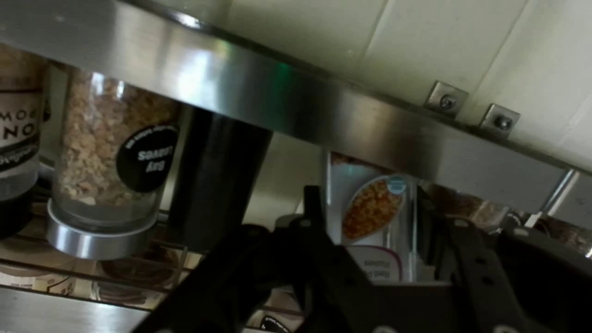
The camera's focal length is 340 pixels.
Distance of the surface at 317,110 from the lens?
127 millimeters
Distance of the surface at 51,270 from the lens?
159 millimeters
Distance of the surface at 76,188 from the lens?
131 millimeters
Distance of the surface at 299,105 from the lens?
125 millimeters
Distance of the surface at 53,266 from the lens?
165 millimeters
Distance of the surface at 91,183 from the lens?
130 millimeters
